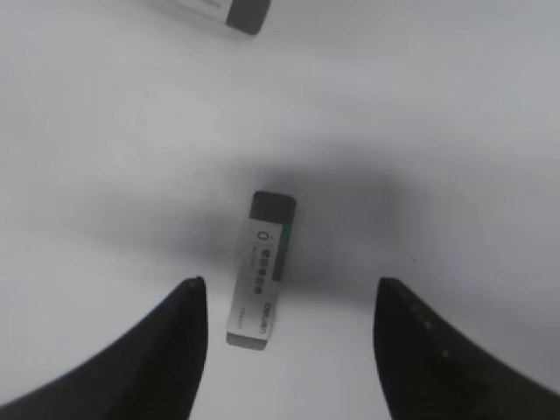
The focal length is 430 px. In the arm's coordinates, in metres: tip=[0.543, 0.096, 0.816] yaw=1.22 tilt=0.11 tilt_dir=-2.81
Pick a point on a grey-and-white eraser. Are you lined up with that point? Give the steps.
Grey-and-white eraser: pixel (243, 15)
Where the gripper would land: (294, 251)
Offset right in the picture ≈ -0.018 m
Offset up in the picture ≈ 0.080 m
Picture right, in the arm's axes = (cos(yaw), sin(yaw)) = (cos(1.22), sin(1.22)) = (0.344, 0.939)
Picture up, in the arm's axes = (-sin(yaw), cos(yaw)) = (-0.939, 0.344)
Move = offset right × picture right + offset up × picture up = -0.018 × (0.344, 0.939) + 0.080 × (-0.939, 0.344) = (-0.081, 0.011) m
New position = tip + move = (0.543, 0.096) + (-0.081, 0.011) = (0.462, 0.107) m
Distance to move = √((-0.081)² + 0.011²) = 0.082 m
Lined up (within 0.02 m)? 0.082 ≥ 0.02, so no
